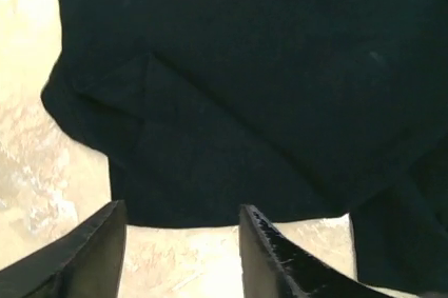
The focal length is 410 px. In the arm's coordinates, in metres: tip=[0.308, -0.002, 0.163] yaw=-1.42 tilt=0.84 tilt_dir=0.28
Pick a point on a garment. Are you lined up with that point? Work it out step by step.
Garment: pixel (296, 53)
Spot straight below the gripper: (217, 177)
Gap right in the picture ≈ 0.054 m
Gap up in the picture ≈ 0.085 m
Picture right, in the arm's axes = (cos(yaw), sin(yaw)) = (cos(-1.42), sin(-1.42)) = (0.150, -0.989)
Picture up, in the arm's axes = (-sin(yaw), cos(yaw)) = (0.989, 0.150)
Move = gap right × picture right + gap up × picture up = 0.054 × (0.150, -0.989) + 0.085 × (0.989, 0.150) = (0.092, -0.041) m
Goal = tip + move = (0.308, -0.002) + (0.092, -0.041) = (0.400, -0.043) m
Length of the move = √(0.092² + (-0.041)²) = 0.101 m
Lined up (within 0.02 m)? 0.101 ≥ 0.02, so no
